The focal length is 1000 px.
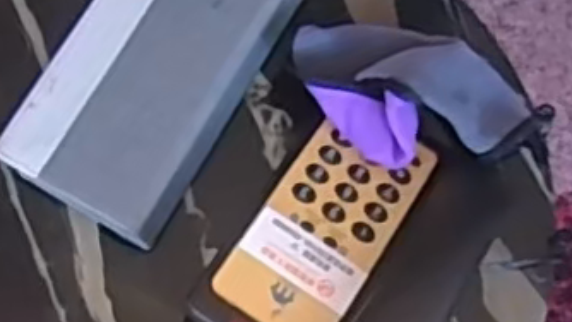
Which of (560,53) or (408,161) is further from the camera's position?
(560,53)

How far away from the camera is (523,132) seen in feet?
2.383

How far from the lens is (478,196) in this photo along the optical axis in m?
0.721

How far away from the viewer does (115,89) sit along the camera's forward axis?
27.22 inches

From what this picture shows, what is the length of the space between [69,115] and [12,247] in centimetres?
10.1

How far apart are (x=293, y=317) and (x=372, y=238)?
0.077m

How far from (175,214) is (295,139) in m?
0.107

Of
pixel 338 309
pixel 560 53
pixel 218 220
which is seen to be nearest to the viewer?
pixel 338 309

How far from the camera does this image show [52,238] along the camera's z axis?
695mm

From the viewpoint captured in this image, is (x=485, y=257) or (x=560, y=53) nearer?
(x=485, y=257)

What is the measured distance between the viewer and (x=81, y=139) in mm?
679

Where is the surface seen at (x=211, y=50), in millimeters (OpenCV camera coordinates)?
(-53, -79, 705)

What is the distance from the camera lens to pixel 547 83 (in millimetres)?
1336

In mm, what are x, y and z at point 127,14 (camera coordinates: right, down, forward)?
(-115, -106, 716)

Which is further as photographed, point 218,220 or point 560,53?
point 560,53

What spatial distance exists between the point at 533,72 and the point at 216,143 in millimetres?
729

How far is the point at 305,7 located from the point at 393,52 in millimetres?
85

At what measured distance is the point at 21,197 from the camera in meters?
0.698

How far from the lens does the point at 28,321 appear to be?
67.9 centimetres

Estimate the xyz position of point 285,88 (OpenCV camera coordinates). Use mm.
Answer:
(-1, -55, 752)

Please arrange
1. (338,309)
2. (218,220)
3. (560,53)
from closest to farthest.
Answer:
(338,309), (218,220), (560,53)

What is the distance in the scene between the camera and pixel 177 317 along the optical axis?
690mm

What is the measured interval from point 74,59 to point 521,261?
1.156 ft
